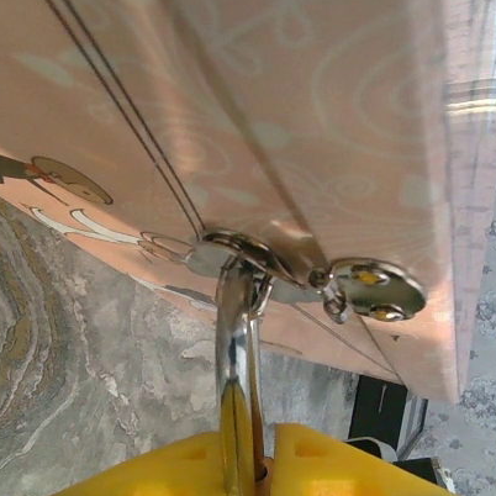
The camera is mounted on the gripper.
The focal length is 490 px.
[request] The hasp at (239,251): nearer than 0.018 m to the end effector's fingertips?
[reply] No
